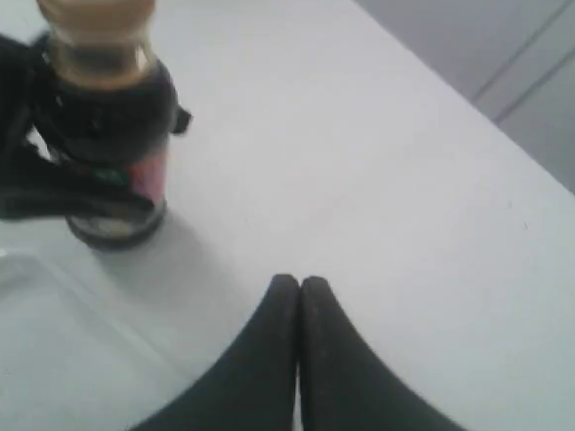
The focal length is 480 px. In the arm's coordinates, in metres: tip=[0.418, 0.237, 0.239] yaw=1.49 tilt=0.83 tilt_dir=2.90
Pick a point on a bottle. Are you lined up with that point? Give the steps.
Bottle: pixel (107, 112)
Where the gripper would land if lowered straight down: (230, 386)
Error right in the picture ≈ -0.068 m
Error up in the picture ≈ 0.089 m
Picture right, in the arm's axes = (cos(yaw), sin(yaw)) = (cos(1.49), sin(1.49)) = (0.081, 0.997)
Picture up, in the arm's axes = (-sin(yaw), cos(yaw)) = (-0.997, 0.081)
Move = error right * picture right + error up * picture up = -0.068 * (0.081, 0.997) + 0.089 * (-0.997, 0.081) = (-0.094, -0.061) m
Goal = tip + move = (0.418, 0.237) + (-0.094, -0.061) = (0.324, 0.176) m
Distance to move = sqrt((-0.094)^2 + (-0.061)^2) = 0.112 m
Lined up (within 0.02 m)? 0.112 >= 0.02, so no
